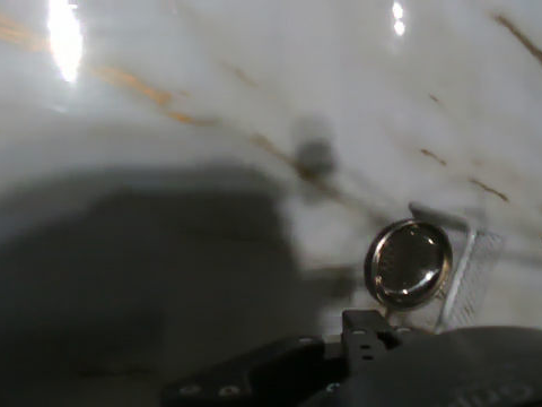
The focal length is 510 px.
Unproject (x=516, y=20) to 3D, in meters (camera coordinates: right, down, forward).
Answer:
(0.159, -0.118, 0.331)

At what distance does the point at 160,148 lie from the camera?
27.0 cm

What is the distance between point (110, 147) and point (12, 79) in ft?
0.17

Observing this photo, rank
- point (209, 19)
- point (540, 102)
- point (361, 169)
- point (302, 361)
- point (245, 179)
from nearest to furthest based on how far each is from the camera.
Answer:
point (302, 361)
point (209, 19)
point (245, 179)
point (361, 169)
point (540, 102)

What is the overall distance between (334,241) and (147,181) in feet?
0.39

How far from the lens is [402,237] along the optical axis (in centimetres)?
32.7

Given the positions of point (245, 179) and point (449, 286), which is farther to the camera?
point (449, 286)

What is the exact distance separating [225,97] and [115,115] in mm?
58

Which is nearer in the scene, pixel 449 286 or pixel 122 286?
pixel 122 286

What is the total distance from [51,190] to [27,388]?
0.10 meters

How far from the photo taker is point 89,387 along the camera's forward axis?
11.01 inches

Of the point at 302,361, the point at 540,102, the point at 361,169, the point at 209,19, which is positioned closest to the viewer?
the point at 302,361

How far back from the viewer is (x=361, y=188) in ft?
1.03

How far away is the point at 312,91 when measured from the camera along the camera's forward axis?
29.3 centimetres

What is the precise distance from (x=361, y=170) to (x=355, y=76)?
0.184ft

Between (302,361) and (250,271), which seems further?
(250,271)

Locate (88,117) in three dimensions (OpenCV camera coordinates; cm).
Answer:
(-9.1, -4.3, 25.6)

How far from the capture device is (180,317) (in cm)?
29.0

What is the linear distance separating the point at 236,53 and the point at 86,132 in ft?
0.29

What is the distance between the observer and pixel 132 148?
266mm

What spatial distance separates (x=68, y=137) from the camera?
10.04 inches

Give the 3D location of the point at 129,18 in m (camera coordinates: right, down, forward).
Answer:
(-0.070, -0.092, 0.256)

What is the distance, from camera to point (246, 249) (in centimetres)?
29.6
